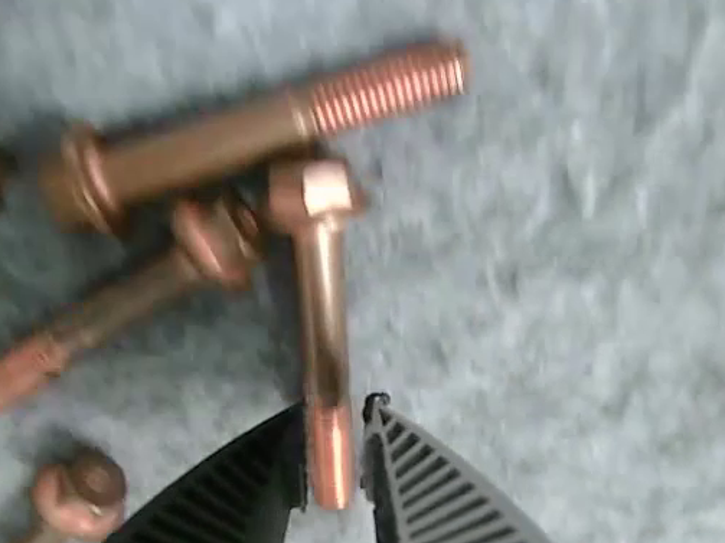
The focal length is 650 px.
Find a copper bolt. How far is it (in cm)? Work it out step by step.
Pixel: (92, 180)
Endpoints: (44, 191), (459, 93)
Apparent span = sqrt((459 - 44)^2 + (191 - 93)^2) = 426 px
Physical span: about 7.3 cm
Distance = focal length * physical span / apparent span = 650 * 7.3 / 426 = 11.1 cm
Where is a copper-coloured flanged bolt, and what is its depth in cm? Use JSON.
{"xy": [79, 497], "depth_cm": 13.5}
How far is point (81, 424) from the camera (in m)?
0.143
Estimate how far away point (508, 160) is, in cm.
11.8
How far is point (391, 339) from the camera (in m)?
0.132
